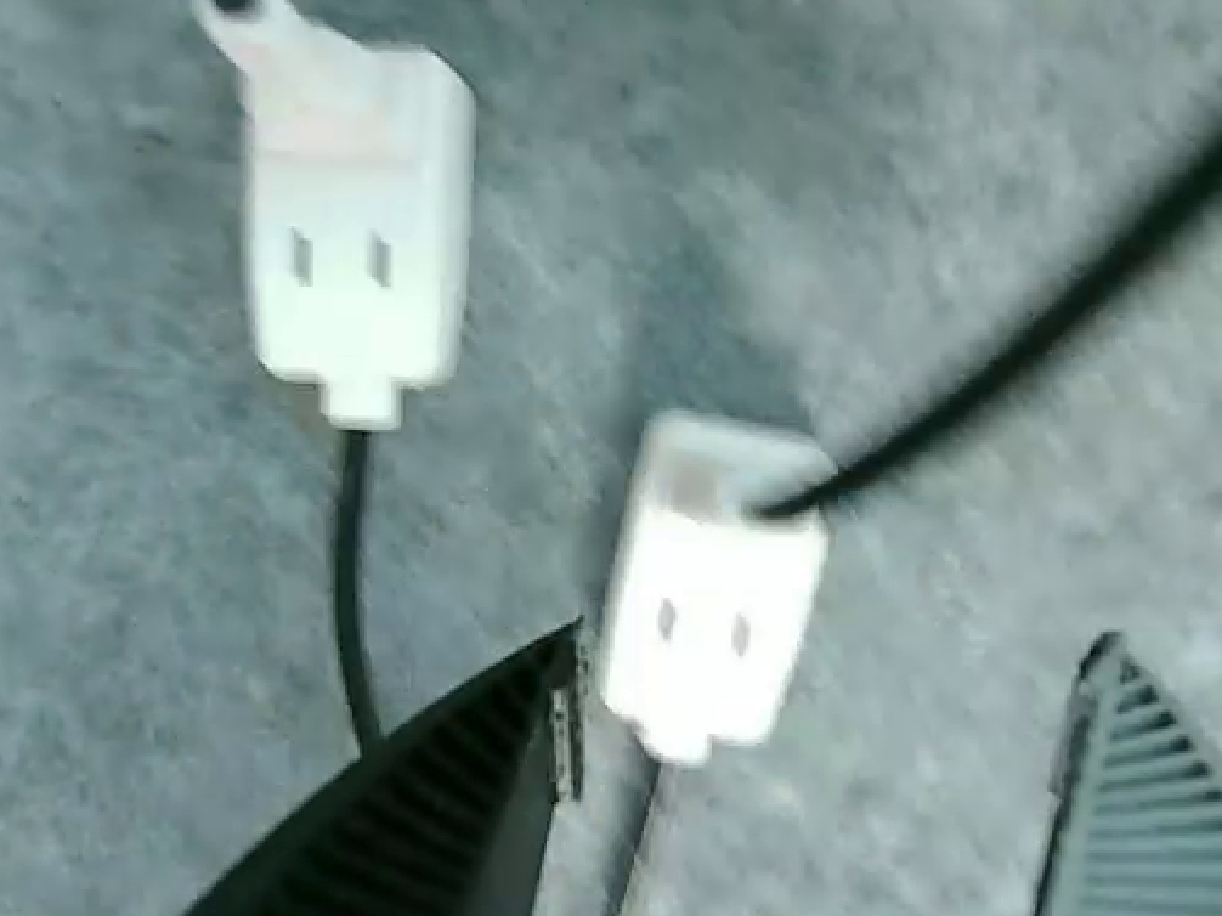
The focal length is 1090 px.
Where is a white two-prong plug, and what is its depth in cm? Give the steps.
Pixel: (360, 144)
Edges: (245, 218), (470, 179)
Span in pixels = √((470 − 245)² + (218 − 179)²) = 228 px
Physical span ≈ 4.2 cm
Depth = focal length × physical span ÷ span in pixels = 1090 × 4.2 ÷ 228 = 20.1 cm
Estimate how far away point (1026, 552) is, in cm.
19.5
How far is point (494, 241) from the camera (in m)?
0.215
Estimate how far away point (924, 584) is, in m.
0.199
